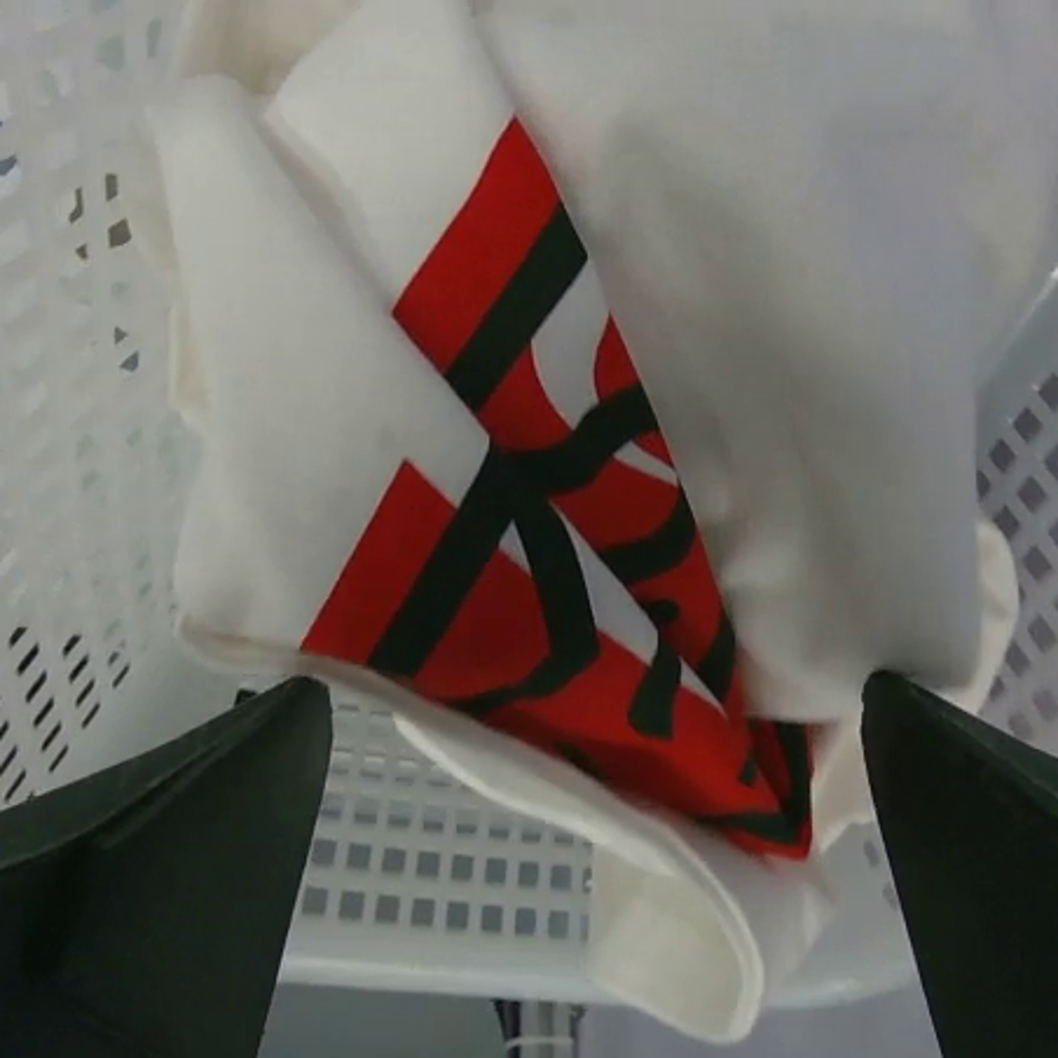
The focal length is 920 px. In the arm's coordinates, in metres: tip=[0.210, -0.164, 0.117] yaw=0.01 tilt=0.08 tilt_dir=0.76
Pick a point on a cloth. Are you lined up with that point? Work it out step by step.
Cloth: at (310, 193)
Spot straight below the gripper: (593, 686)
Error right in the image ≈ -0.034 m
Error up in the image ≈ 0.067 m
Image right, in the arm's axes = (cos(yaw), sin(yaw)) = (cos(0.01), sin(0.01)) = (1.000, 0.010)
Image up, in the arm's axes = (-sin(yaw), cos(yaw)) = (-0.010, 1.000)
Move = error right × image right + error up × image up = -0.034 × (1.000, 0.010) + 0.067 × (-0.010, 1.000) = (-0.035, 0.067) m
Goal = tip + move = (0.210, -0.164) + (-0.035, 0.067) = (0.175, -0.097) m
Length of the move = √((-0.035)² + 0.067²) = 0.076 m
Lined up (within 0.02 m)? 0.076 ≥ 0.02, so no
